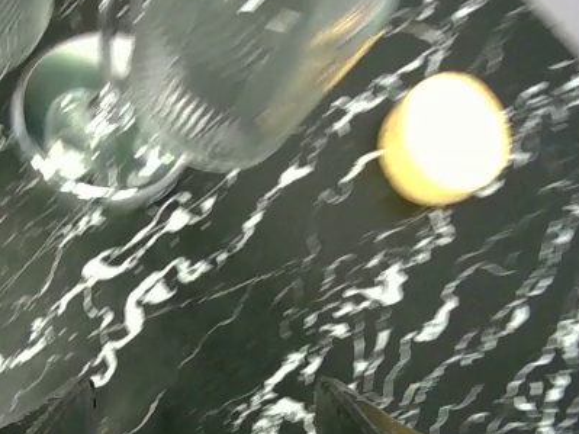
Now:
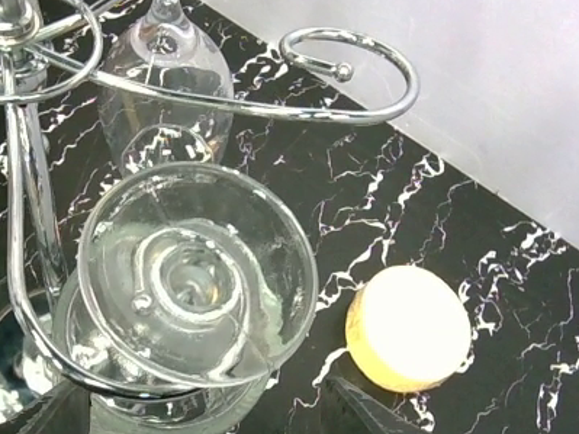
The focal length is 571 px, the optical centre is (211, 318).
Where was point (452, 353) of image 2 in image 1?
[483, 168]
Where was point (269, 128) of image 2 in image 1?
out of view
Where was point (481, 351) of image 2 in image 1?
[510, 178]
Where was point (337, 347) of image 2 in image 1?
[371, 150]
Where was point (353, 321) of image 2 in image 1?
[392, 125]
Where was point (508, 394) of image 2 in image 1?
[521, 224]
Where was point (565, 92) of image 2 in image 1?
out of view
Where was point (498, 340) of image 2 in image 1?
[525, 172]
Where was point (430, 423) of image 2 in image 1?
[446, 236]
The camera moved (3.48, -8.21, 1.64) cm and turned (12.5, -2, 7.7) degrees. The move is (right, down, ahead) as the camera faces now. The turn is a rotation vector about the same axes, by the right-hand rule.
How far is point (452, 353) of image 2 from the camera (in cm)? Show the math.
Match in image 1: (483, 168)
Lens distortion: small
With the camera's turn undone = (483, 168) rotated by (-12.5, 2, -7.7) degrees = (483, 259)
Shift in y = 259 - 353 = -94 px
Pixels from centre = 259 - 318 = -59 px
Depth = (focal length * move down - pixels from centre * move ahead) / shift = (571 * (-8.21) - (-59) * 1.64) / (-94) = (-4687.91 - (-96.76)) / (-94) = -4591.15 / (-94) = 48.8 cm
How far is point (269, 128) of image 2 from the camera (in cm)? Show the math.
Match in image 1: out of view, so can't triangulate
Depth ~ 60.1 cm
